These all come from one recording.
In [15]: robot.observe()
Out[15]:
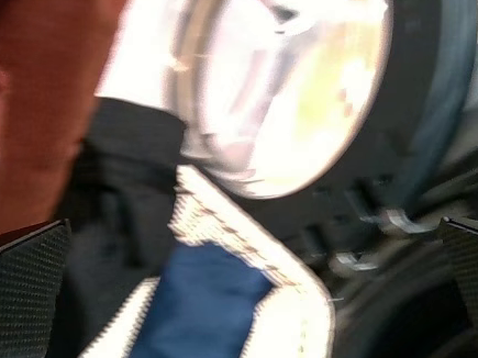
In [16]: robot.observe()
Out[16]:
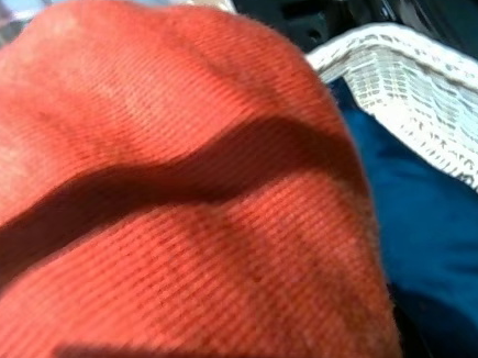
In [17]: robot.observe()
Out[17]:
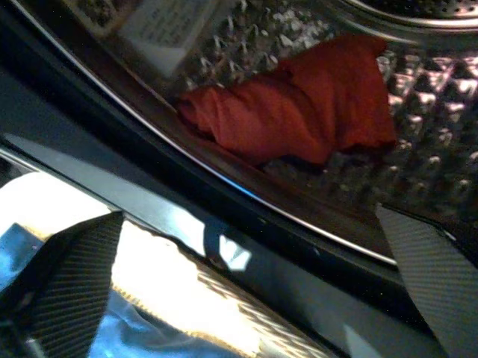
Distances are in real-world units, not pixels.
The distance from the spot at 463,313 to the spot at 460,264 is 1.2 centimeters.
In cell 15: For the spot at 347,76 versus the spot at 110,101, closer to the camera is the spot at 110,101.
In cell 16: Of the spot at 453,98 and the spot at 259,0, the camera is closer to the spot at 453,98.
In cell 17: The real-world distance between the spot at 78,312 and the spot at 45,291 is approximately 1.5 centimeters.
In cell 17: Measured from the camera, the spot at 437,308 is 7.4 centimeters away.
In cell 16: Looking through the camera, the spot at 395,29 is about 27.6 centimeters away.
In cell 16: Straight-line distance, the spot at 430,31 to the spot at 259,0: 11.9 centimeters.
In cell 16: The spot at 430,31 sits 28.2 centimeters from the camera.
